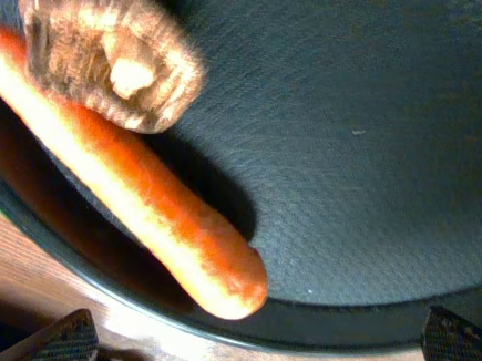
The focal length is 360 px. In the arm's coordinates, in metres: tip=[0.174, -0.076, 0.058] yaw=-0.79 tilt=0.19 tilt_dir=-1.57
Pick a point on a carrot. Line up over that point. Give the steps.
Carrot: at (208, 256)
Where the gripper would land: (238, 187)
Error right in the picture ~ -0.014 m
Error up in the picture ~ -0.011 m
Picture right, in the arm's axes = (cos(yaw), sin(yaw)) = (cos(-0.79), sin(-0.79)) = (0.704, -0.710)
Picture up, in the arm's axes = (-sin(yaw), cos(yaw)) = (0.710, 0.704)
Move = error right * picture right + error up * picture up = -0.014 * (0.704, -0.710) + (-0.011) * (0.710, 0.704) = (-0.018, 0.002) m
Target = tip + move = (0.174, -0.076) + (-0.018, 0.002) = (0.156, -0.074) m
Distance to move = sqrt((-0.018)**2 + 0.002**2) = 0.018 m
Lined up already (within 0.02 m)? 0.018 < 0.02, so yes
